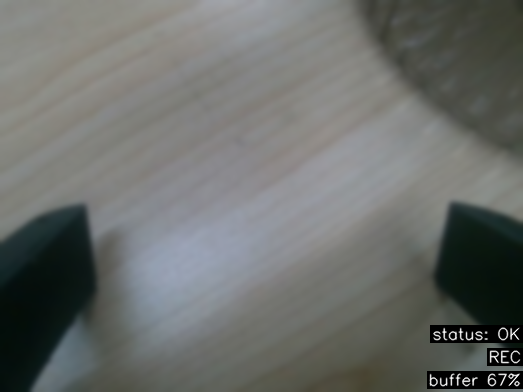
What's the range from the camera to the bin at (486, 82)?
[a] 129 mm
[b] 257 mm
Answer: [a]
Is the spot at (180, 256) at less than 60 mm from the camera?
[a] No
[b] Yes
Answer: [a]
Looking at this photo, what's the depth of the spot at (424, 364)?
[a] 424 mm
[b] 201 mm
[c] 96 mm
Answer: [c]
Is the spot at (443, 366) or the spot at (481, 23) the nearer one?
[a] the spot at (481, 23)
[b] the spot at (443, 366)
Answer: [b]
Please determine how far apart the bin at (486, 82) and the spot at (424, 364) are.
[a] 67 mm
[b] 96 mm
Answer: [b]
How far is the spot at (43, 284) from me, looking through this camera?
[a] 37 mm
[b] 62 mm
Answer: [b]
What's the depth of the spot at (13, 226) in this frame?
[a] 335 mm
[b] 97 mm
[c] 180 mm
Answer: [b]
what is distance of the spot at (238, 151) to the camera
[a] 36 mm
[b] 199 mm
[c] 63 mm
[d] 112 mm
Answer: [d]
